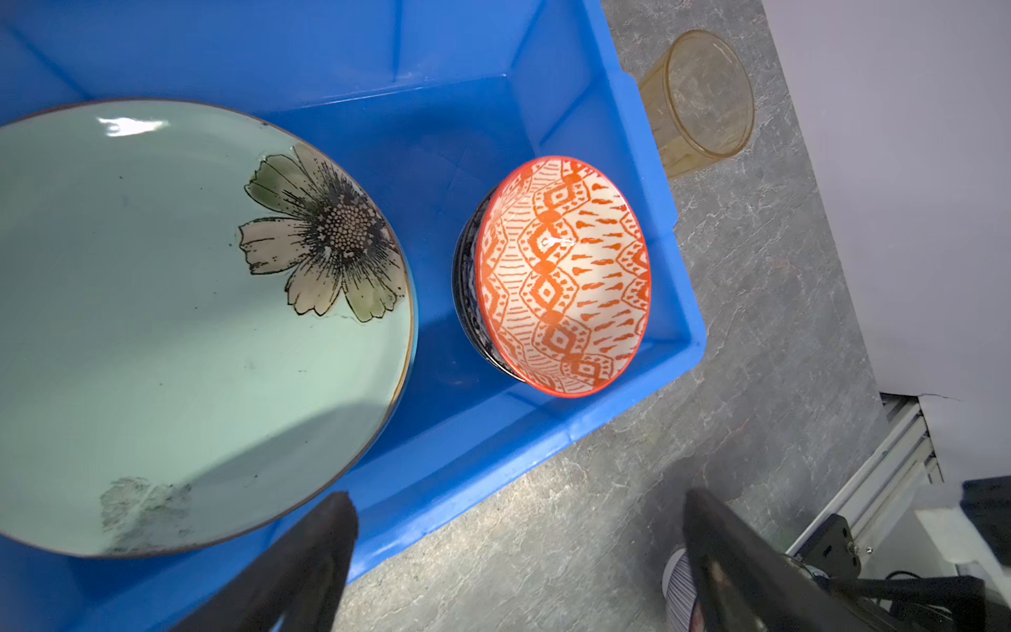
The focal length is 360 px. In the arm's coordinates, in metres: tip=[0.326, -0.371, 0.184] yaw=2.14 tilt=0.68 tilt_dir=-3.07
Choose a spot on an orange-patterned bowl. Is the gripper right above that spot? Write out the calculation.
Orange-patterned bowl: at (559, 268)
Going straight down, the gripper lands at: (422, 419)
Gap right in the picture ≈ 0.081 m
Gap up in the picture ≈ 0.094 m
Picture right, in the arm's axes = (cos(yaw), sin(yaw)) = (cos(2.14), sin(2.14)) = (-0.539, 0.842)
Picture up, in the arm's axes = (-sin(yaw), cos(yaw)) = (-0.842, -0.539)
Move = gap right × picture right + gap up × picture up = 0.081 × (-0.539, 0.842) + 0.094 × (-0.842, -0.539) = (-0.123, 0.018) m
Goal = tip + move = (0.326, -0.371) + (-0.123, 0.018) = (0.203, -0.353) m
Length of the move = √((-0.123)² + 0.018²) = 0.124 m
Lined up (within 0.02 m)? 0.124 ≥ 0.02, so no
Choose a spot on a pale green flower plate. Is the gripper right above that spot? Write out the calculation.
Pale green flower plate: at (208, 334)
Going straight down, the gripper lands at: (422, 419)
Gap right in the picture ≈ -0.112 m
Gap up in the picture ≈ 0.051 m
Picture right, in the arm's axes = (cos(yaw), sin(yaw)) = (cos(2.14), sin(2.14)) = (-0.539, 0.842)
Picture up, in the arm's axes = (-sin(yaw), cos(yaw)) = (-0.842, -0.539)
Move = gap right × picture right + gap up × picture up = -0.112 × (-0.539, 0.842) + 0.051 × (-0.842, -0.539) = (0.017, -0.122) m
Goal = tip + move = (0.326, -0.371) + (0.017, -0.122) = (0.343, -0.493) m
Length of the move = √(0.017² + (-0.122)²) = 0.123 m
Lined up (within 0.02 m)? 0.123 ≥ 0.02, so no
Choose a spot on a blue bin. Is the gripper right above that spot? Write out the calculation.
Blue bin: at (433, 90)
Going straight down, the gripper lands at: (422, 419)
Gap right in the picture ≈ 0.001 m
Gap up in the picture ≈ 0.222 m
Picture right, in the arm's axes = (cos(yaw), sin(yaw)) = (cos(2.14), sin(2.14)) = (-0.539, 0.842)
Picture up, in the arm's axes = (-sin(yaw), cos(yaw)) = (-0.842, -0.539)
Move = gap right × picture right + gap up × picture up = 0.001 × (-0.539, 0.842) + 0.222 × (-0.842, -0.539) = (-0.187, -0.119) m
Goal = tip + move = (0.326, -0.371) + (-0.187, -0.119) = (0.139, -0.490) m
Length of the move = √((-0.187)² + (-0.119)²) = 0.222 m
Lined up (within 0.02 m)? 0.222 ≥ 0.02, so no
